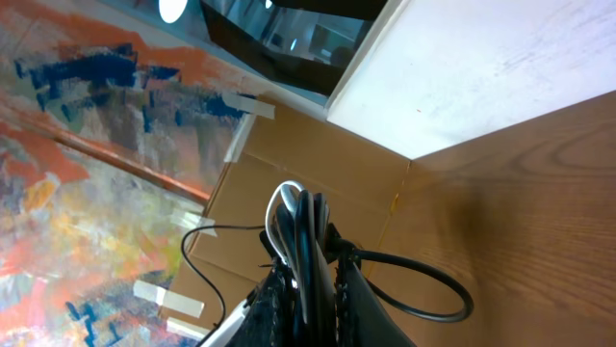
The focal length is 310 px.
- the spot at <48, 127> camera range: 101.0 cm
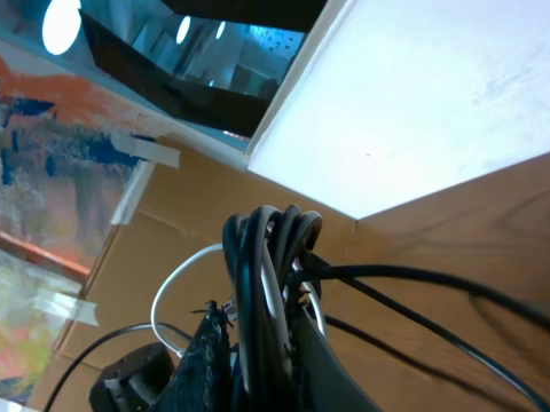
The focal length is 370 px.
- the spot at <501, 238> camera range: 56.5 cm
